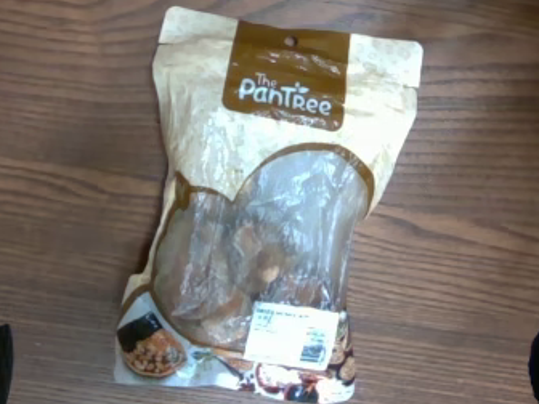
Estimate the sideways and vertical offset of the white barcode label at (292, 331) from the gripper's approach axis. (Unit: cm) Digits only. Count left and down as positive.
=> [-2.0, 14.6]
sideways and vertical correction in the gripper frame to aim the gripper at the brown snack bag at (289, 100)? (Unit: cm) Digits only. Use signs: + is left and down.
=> [-1.8, 2.9]
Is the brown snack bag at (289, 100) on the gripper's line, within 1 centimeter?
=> No
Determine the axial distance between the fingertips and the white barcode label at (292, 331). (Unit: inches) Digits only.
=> 6.0
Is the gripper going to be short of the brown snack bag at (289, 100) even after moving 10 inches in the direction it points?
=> No
